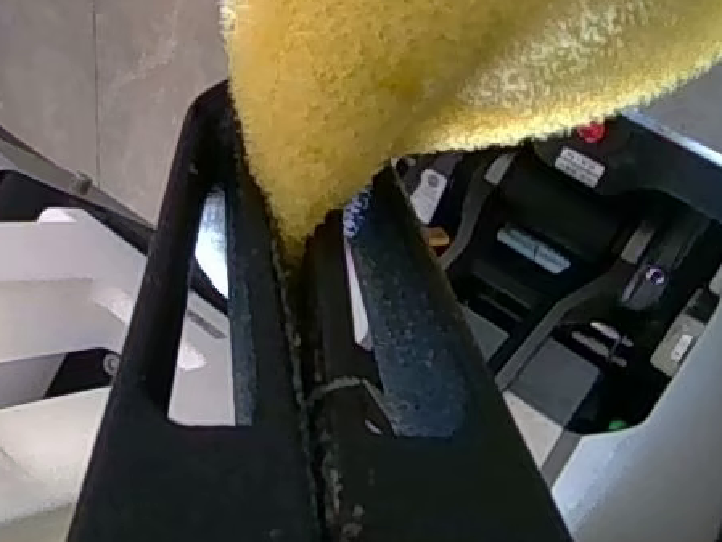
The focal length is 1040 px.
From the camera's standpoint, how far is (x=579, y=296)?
1.01 meters

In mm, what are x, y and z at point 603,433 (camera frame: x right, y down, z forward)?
(242, 163, 1155)

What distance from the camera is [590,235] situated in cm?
104.1

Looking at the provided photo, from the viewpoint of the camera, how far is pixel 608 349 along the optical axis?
1.16 m

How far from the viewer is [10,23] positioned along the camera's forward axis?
5.430 ft

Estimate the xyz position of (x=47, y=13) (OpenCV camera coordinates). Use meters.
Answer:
(-0.509, -0.418, 1.602)

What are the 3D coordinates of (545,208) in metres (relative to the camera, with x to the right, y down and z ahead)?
(0.173, -0.064, 1.052)

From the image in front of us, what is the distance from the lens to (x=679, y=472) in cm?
104.8

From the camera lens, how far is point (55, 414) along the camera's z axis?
31.0cm

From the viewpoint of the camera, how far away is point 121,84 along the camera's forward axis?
1574 mm

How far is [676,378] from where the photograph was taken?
1.03 m

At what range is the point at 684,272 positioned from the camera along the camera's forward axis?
1.09m
